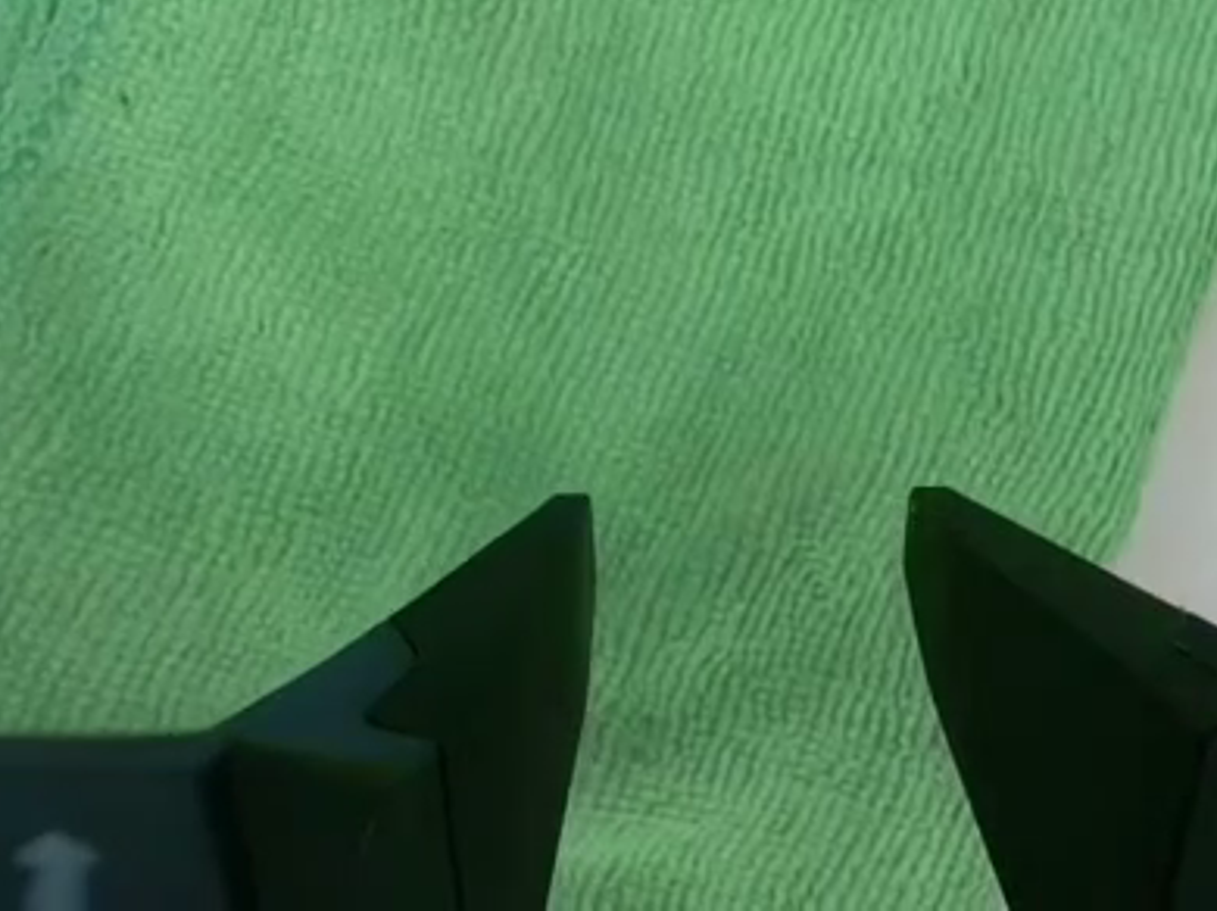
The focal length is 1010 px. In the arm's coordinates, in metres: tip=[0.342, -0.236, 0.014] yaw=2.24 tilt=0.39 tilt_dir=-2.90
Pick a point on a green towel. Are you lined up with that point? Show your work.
Green towel: pixel (625, 145)
Spot straight below the gripper: (711, 514)
Gap right in the picture ≈ -0.010 m
Gap up in the picture ≈ 0.045 m
Picture right, in the arm's axes = (cos(yaw), sin(yaw)) = (cos(2.24), sin(2.24)) = (-0.620, 0.784)
Picture up, in the arm's axes = (-sin(yaw), cos(yaw)) = (-0.784, -0.620)
Move = gap right × picture right + gap up × picture up = -0.010 × (-0.620, 0.784) + 0.045 × (-0.784, -0.620) = (-0.029, -0.036) m
Target = tip + move = (0.342, -0.236) + (-0.029, -0.036) = (0.313, -0.272) m
Length of the move = √((-0.029)² + (-0.036)²) = 0.046 m
Lined up (within 0.02 m)? 0.046 ≥ 0.02, so no
